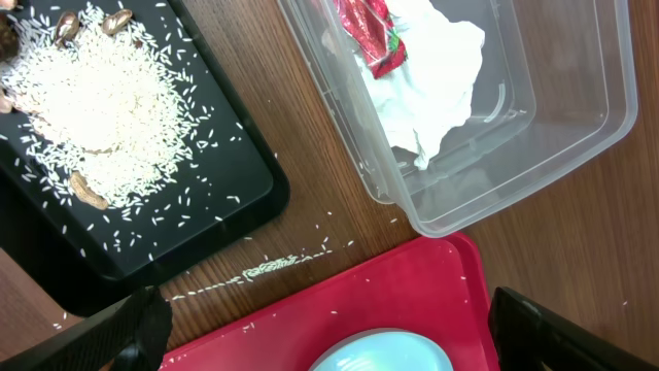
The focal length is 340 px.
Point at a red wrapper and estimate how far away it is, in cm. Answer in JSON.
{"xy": [365, 15], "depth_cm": 24.2}
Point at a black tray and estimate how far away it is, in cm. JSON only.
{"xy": [90, 281], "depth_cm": 26.8}
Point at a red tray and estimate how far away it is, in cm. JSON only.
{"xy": [415, 292], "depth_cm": 35.3}
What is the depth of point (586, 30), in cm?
24.1
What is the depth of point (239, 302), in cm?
31.3
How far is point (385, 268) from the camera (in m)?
0.338
